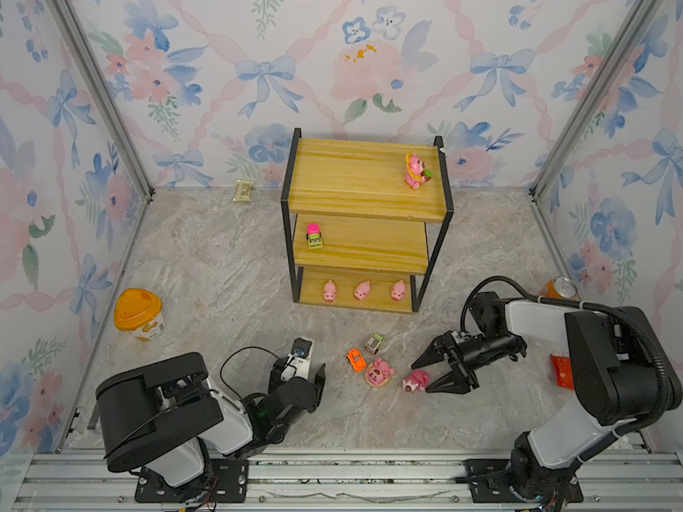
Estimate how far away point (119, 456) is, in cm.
42.5
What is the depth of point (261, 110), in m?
1.052
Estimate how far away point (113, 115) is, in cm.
103.2
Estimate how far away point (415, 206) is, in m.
0.728
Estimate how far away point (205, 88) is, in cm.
100.7
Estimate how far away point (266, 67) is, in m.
0.970
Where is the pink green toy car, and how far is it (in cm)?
(314, 235), 86.0 cm
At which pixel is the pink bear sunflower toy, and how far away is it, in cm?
(416, 174), 72.4 cm
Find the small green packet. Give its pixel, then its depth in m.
(243, 193), 1.200 m
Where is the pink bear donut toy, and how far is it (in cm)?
(378, 373), 85.5 cm
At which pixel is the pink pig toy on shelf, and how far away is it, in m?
(398, 292), 0.976 m
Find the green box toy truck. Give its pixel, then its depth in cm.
(376, 340), 89.9 cm
